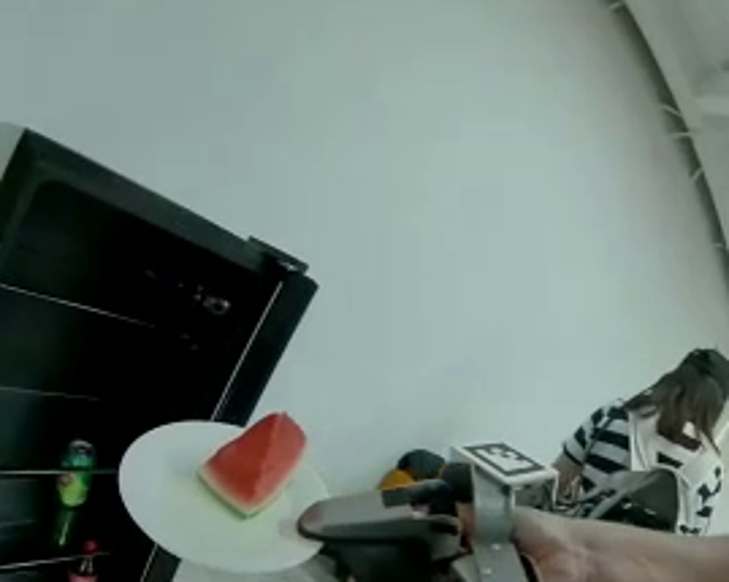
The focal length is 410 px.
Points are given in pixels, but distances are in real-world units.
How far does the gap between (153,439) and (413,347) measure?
4.140ft

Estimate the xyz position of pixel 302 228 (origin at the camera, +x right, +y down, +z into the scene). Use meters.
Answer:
(-0.181, -0.185, 1.222)

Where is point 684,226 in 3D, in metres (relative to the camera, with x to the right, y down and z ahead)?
(1.760, -0.456, 1.996)

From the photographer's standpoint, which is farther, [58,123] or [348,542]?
[58,123]

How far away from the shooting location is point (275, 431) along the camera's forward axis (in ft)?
0.90

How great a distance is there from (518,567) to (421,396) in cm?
139.4

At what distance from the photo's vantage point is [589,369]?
1954 mm

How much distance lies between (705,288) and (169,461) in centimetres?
313.2

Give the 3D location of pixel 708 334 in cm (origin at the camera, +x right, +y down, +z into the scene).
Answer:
(250.5, 17.6, 247.1)

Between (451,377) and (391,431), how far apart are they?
1.077 feet

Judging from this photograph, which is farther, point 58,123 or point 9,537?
point 58,123

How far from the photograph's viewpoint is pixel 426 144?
1.32 m

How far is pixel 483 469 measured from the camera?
267mm

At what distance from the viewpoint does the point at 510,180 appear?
1477 mm

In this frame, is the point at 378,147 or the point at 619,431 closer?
the point at 619,431

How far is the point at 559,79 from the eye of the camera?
1458 millimetres

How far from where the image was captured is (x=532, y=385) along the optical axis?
1803 millimetres

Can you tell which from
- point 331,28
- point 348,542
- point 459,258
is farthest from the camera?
point 459,258

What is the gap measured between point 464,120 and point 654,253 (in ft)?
4.46

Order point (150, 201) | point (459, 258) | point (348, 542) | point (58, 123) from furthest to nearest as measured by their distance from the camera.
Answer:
point (459, 258) > point (58, 123) > point (150, 201) > point (348, 542)

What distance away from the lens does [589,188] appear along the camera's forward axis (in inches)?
64.46

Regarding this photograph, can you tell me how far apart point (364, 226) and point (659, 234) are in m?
1.66

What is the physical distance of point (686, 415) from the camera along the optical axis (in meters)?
0.94
